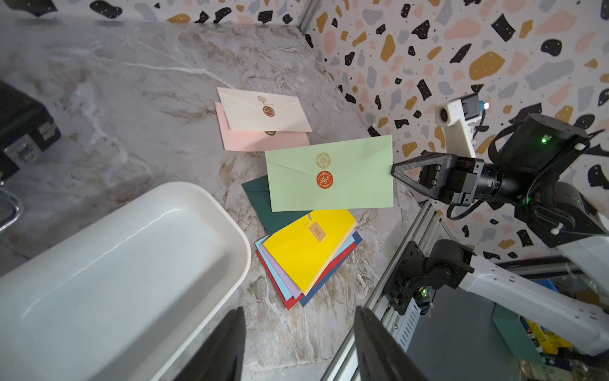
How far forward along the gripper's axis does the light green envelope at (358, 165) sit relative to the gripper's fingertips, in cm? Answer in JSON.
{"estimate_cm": 25.3}
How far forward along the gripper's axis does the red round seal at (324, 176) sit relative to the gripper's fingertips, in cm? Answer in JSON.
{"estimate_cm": 25.3}
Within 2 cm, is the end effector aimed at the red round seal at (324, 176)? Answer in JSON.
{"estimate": false}
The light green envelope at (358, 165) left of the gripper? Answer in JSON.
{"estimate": false}
